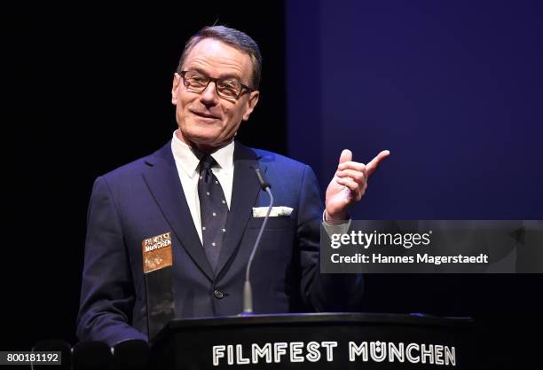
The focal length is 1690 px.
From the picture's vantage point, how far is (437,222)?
17.6 feet

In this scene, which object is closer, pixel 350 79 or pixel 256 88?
pixel 256 88

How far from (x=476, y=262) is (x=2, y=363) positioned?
154cm

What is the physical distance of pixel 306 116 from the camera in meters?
7.24

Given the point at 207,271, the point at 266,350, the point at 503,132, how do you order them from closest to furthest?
the point at 266,350
the point at 207,271
the point at 503,132

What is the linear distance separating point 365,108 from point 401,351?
3.48 metres

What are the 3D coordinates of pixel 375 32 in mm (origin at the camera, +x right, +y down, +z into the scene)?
(452, -662, 7344)

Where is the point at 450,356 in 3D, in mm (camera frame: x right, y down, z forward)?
(406, 389, 3848)

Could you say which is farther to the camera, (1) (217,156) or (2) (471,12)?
(2) (471,12)

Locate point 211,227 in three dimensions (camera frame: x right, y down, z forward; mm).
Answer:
(-195, 139, 5527)

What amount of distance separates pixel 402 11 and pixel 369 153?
67cm

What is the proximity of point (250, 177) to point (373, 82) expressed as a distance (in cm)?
164

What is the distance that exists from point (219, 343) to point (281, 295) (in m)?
1.78

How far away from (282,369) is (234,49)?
90.1 inches

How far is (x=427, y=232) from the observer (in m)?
5.37

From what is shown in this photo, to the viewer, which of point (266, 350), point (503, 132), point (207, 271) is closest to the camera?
point (266, 350)

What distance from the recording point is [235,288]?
5348mm

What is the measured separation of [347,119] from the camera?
7238 millimetres

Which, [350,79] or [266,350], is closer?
[266,350]

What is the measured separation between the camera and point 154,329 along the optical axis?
5.25 m

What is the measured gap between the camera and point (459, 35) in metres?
7.28

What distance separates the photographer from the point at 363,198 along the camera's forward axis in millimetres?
7164

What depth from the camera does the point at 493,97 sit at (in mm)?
7141
